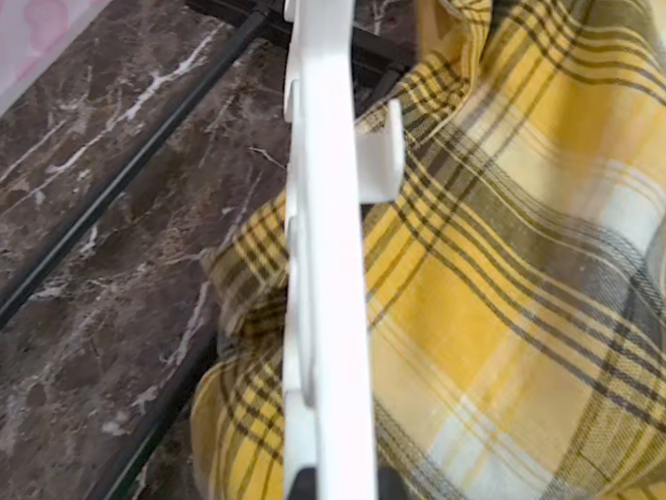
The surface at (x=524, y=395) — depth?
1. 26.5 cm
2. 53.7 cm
1
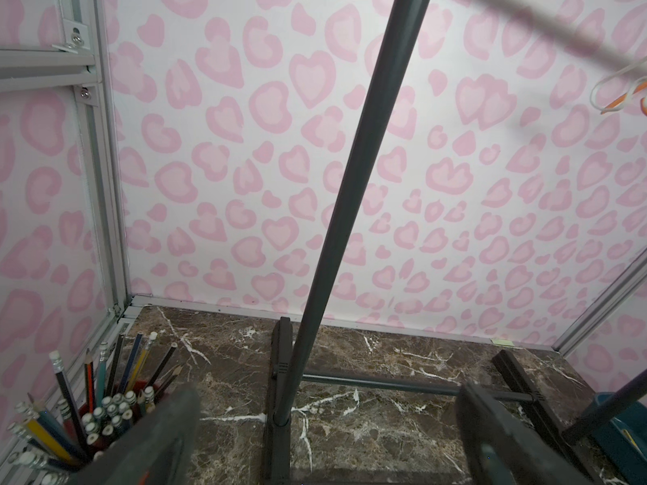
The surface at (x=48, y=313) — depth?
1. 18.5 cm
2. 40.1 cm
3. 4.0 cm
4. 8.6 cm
2
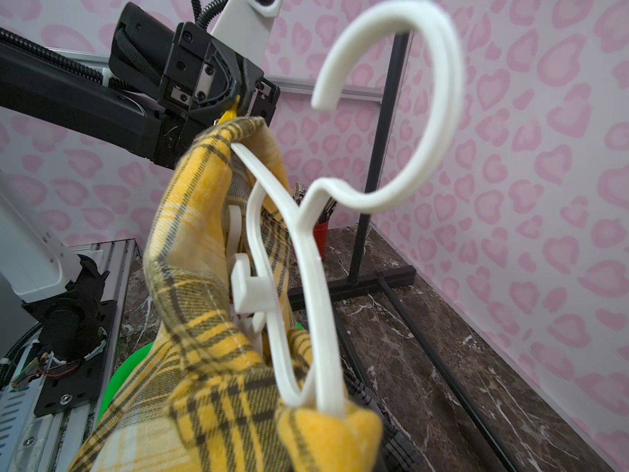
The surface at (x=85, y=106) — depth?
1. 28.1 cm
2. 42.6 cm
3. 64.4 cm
1
